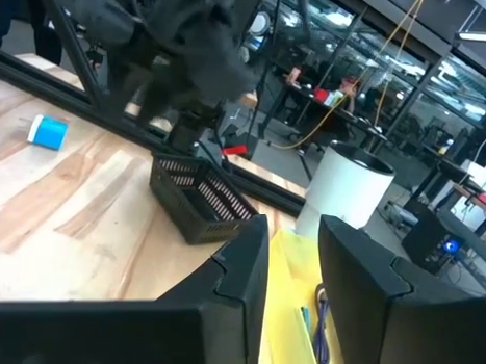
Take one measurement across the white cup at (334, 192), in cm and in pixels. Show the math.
True size ≈ 10.0 cm
Edges: (310, 181), (373, 211)
Apparent size = sqrt((373 - 310)^2 + (211 - 181)^2) = 70 px
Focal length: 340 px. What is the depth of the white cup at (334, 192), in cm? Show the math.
Distance = focal length * true size / apparent size = 340 * 10.0 / 70 = 48.6 cm
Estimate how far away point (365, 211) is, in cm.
48.8
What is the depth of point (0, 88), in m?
0.53
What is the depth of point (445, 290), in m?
0.06
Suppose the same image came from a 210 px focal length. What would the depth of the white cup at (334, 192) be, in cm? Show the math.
Distance = focal length * true size / apparent size = 210 * 10.0 / 70 = 30.0 cm
